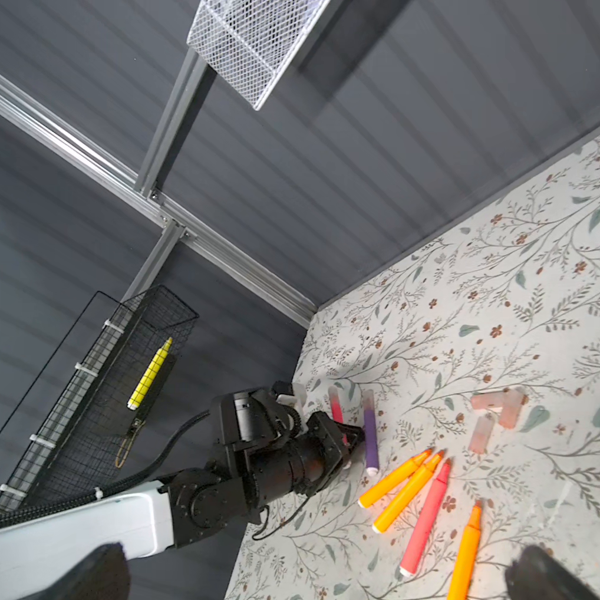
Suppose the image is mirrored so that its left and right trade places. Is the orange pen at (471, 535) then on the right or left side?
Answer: left
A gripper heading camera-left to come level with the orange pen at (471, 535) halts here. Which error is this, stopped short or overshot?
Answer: overshot
